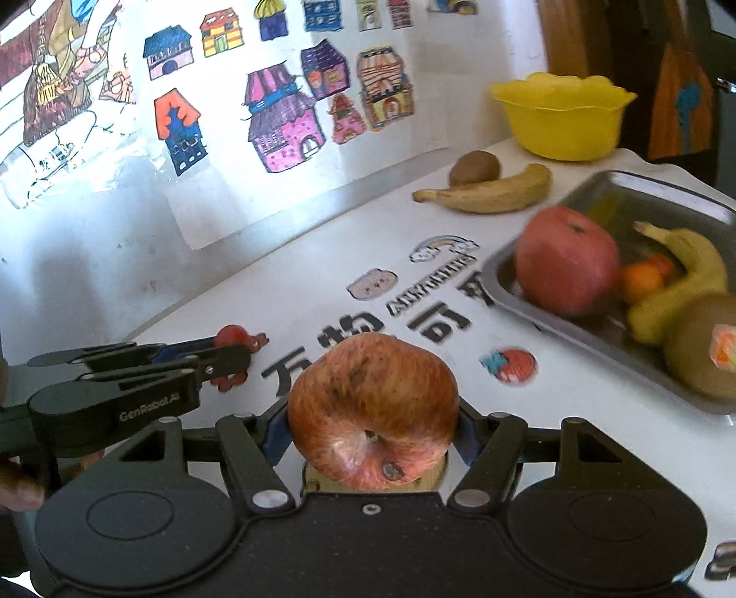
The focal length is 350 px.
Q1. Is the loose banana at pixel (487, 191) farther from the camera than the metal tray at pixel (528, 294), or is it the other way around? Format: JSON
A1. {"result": "loose banana"}

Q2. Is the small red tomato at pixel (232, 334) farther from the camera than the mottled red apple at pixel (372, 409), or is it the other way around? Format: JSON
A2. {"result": "small red tomato"}

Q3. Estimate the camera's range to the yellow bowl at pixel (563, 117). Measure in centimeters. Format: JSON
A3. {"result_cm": 31.6}

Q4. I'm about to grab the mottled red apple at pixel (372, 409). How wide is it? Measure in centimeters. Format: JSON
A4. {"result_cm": 5.4}

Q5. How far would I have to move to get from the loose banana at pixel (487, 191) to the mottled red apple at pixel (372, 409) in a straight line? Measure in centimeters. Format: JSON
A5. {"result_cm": 27.1}

